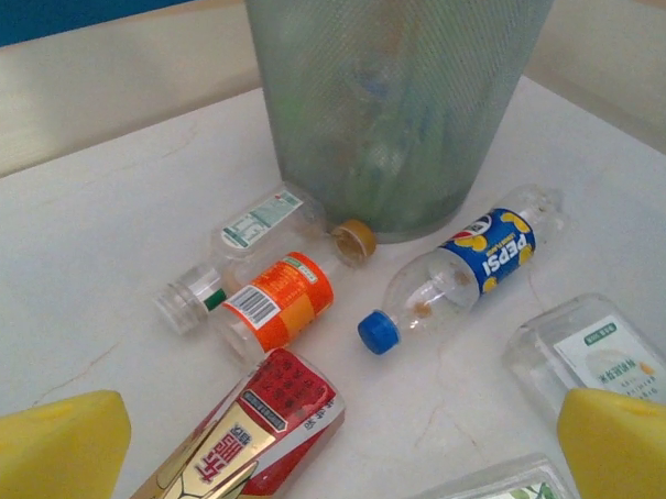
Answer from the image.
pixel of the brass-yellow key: brass-yellow key not visible
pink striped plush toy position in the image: no pink striped plush toy visible
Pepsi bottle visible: true
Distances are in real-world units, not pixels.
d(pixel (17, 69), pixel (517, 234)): 0.512 m
